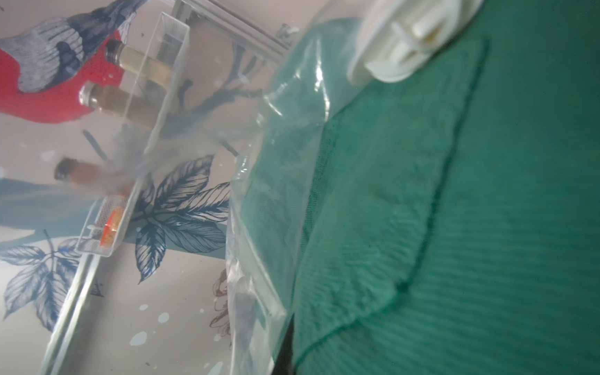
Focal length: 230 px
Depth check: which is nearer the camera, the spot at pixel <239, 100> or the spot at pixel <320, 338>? The spot at pixel <320, 338>
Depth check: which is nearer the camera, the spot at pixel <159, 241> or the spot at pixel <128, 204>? The spot at pixel <128, 204>
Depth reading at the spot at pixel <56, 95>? About 51.0 centimetres
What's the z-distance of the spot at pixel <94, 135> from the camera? About 53.5 centimetres
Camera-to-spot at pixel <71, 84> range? About 51.8 centimetres
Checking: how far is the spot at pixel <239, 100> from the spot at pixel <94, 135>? About 32.5 centimetres
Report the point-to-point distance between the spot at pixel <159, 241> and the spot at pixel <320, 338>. About 62.1 centimetres
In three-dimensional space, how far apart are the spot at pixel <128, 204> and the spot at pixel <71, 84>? About 28.0 centimetres
